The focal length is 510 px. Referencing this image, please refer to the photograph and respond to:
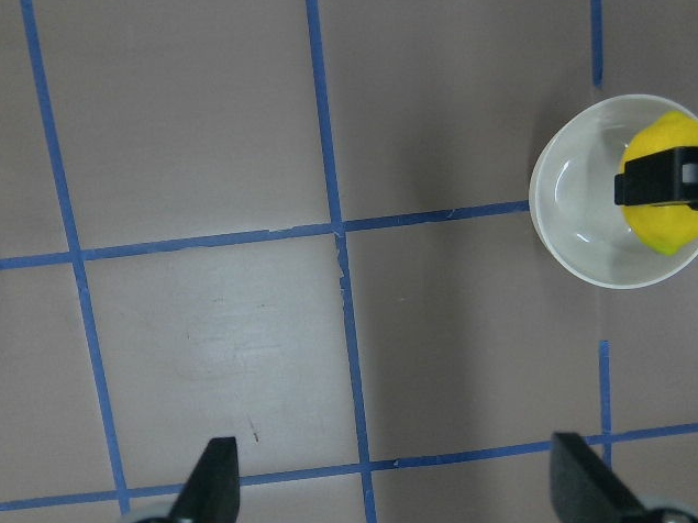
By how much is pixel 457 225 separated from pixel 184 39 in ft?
0.95

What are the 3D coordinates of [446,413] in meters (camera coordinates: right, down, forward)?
(0.095, 0.148, 0.496)

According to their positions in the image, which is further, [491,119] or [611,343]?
[611,343]

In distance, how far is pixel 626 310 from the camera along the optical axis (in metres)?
0.48

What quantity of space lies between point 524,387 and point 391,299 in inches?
6.19

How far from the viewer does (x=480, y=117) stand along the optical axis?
0.45 m

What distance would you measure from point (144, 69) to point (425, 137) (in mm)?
250

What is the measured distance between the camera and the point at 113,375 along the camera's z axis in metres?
0.48

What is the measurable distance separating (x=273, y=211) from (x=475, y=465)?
12.49 inches

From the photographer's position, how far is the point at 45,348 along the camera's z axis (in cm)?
47.6

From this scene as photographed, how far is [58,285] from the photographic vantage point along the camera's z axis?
18.38 inches

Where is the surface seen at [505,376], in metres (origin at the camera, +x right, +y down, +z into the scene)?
(0.150, 0.111, 0.490)

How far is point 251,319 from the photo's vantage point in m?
0.48

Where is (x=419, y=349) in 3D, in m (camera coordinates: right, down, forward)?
(0.067, 0.084, 0.484)

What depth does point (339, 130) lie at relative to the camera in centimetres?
45.0

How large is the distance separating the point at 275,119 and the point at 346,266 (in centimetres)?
14.6

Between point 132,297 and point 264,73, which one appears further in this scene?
point 132,297

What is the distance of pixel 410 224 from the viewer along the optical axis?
0.47m

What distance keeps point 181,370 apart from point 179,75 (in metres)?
0.27

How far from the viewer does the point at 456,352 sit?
48.6 cm

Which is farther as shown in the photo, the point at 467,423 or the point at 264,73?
the point at 467,423
